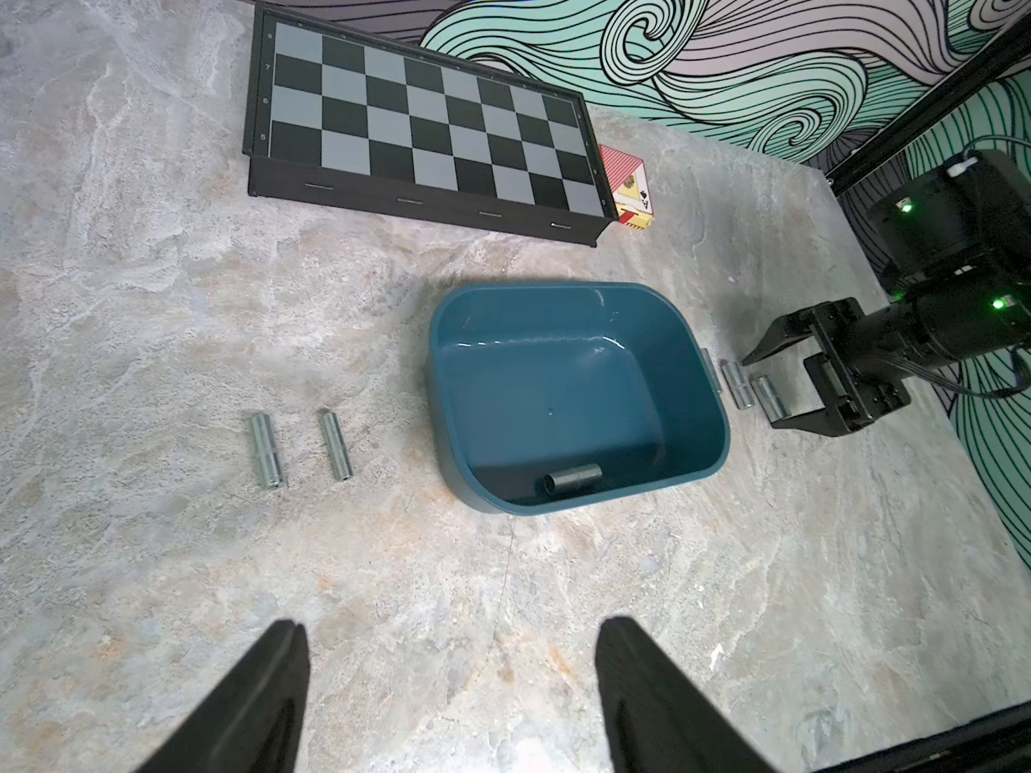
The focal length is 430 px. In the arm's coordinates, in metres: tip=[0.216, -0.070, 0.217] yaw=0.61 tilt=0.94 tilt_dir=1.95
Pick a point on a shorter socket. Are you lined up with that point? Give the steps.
Shorter socket: at (334, 441)
Where the gripper would land if lowered vertically: (359, 617)
Offset right in the picture ≈ -0.027 m
Offset up in the picture ≈ 0.104 m
Picture right, in the arm's axes = (cos(yaw), sin(yaw)) = (cos(0.61), sin(0.61)) = (0.820, 0.573)
Picture up, in the arm's axes = (-sin(yaw), cos(yaw)) = (-0.573, 0.820)
Move = offset right * picture right + offset up * picture up = -0.027 * (0.820, 0.573) + 0.104 * (-0.573, 0.820) = (-0.082, 0.070) m
Target = tip + move = (0.216, -0.070) + (-0.082, 0.070) = (0.134, 0.000) m
Length of the move = sqrt((-0.082)^2 + 0.070^2) = 0.108 m
Lined up (within 0.02 m)? 0.108 >= 0.02, so no
